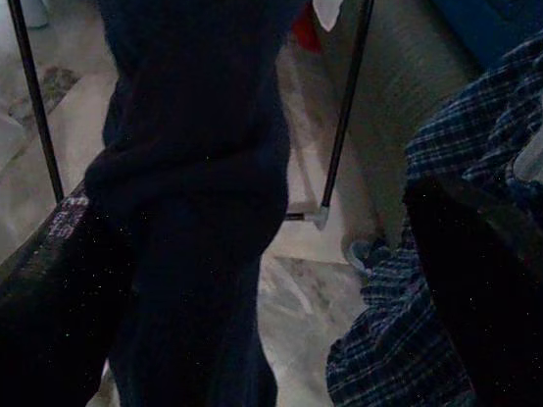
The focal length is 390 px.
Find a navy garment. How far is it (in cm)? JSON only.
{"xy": [186, 178], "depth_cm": 6.4}
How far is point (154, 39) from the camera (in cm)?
6.4
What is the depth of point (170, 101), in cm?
6.3
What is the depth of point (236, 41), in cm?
6.4
